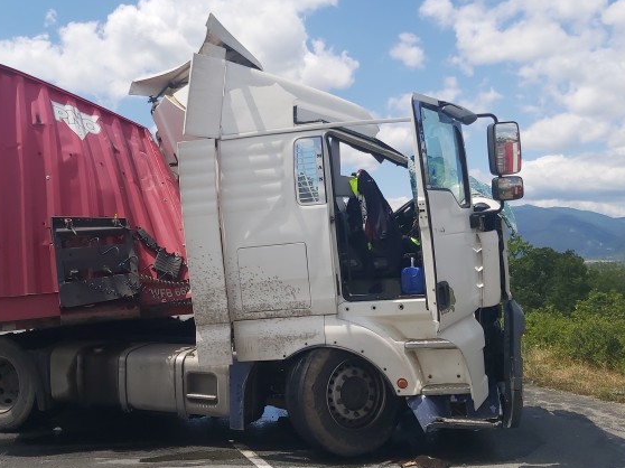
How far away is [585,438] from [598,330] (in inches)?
169

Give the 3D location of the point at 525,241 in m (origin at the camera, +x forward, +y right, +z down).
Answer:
(25.52, 7.99, 0.27)

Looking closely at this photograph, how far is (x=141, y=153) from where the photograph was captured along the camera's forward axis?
7.17m

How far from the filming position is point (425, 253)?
476cm

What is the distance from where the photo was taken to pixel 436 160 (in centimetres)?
506

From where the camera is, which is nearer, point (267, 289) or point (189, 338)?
point (267, 289)

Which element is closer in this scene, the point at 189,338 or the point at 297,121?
the point at 297,121

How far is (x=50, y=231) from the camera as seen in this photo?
19.4 feet

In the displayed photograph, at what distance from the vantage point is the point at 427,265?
4.76m

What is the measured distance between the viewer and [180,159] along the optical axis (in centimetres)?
526

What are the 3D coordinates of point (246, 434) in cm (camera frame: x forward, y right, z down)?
(619, -60, 183)

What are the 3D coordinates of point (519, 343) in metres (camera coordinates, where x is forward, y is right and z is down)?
(5.24, 1.59, 0.84)

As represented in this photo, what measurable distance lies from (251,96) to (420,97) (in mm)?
1310

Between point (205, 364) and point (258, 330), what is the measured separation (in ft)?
1.64

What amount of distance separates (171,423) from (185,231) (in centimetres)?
262

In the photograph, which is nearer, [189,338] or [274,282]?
[274,282]

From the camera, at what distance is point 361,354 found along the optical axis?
498 cm

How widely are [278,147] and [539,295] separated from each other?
23.5 meters

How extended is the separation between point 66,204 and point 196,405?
7.18ft

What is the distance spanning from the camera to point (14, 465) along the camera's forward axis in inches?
216

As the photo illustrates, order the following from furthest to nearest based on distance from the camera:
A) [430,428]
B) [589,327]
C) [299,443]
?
[589,327]
[299,443]
[430,428]

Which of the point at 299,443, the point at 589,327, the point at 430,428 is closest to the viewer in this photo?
the point at 430,428

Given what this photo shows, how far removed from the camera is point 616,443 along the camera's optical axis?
5.58 m
